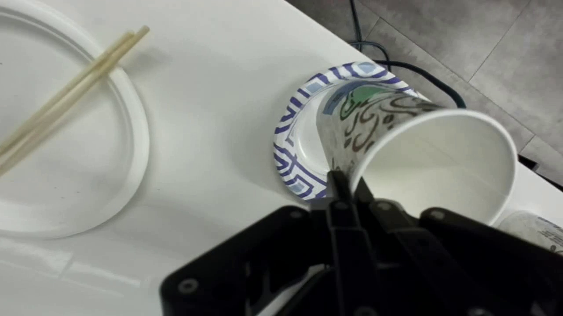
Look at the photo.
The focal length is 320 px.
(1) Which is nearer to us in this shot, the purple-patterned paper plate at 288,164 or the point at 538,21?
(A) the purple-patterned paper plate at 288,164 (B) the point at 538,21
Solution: (A) the purple-patterned paper plate at 288,164
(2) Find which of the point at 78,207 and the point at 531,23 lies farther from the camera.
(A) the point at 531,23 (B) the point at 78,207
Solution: (A) the point at 531,23
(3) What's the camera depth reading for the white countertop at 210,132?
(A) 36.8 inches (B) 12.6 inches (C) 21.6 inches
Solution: (B) 12.6 inches
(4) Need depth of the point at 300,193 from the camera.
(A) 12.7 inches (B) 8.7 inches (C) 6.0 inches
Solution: (A) 12.7 inches
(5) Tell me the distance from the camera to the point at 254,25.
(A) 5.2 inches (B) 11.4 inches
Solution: (B) 11.4 inches
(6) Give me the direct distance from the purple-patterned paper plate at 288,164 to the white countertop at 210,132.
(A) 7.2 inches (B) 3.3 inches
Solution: (B) 3.3 inches
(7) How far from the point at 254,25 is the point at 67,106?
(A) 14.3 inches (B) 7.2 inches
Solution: (B) 7.2 inches
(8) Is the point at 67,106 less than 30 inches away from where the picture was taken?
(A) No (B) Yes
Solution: (B) Yes
